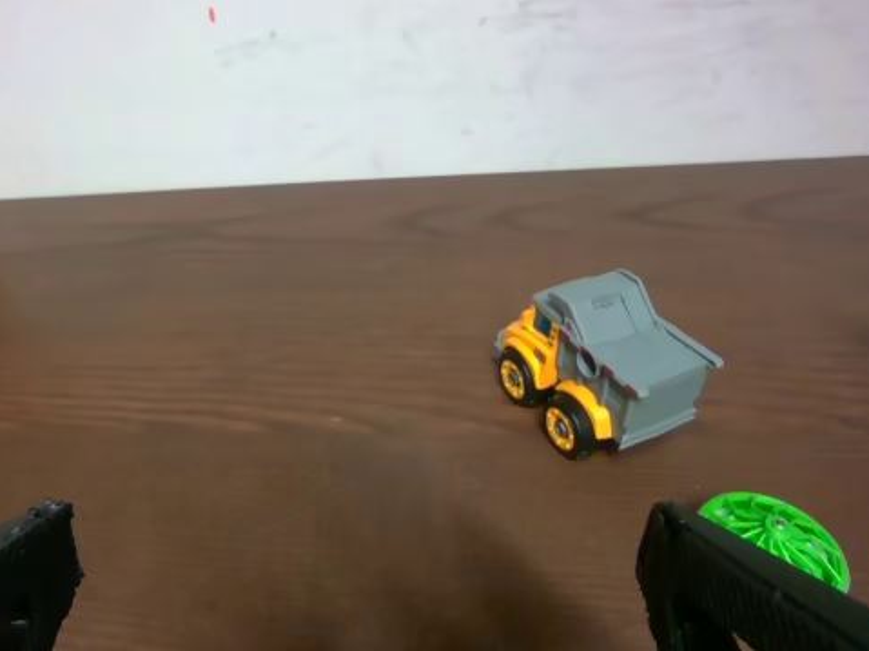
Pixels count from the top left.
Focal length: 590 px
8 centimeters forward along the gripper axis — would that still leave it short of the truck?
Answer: yep
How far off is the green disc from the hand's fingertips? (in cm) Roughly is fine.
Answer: 22
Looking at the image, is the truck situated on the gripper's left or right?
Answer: right
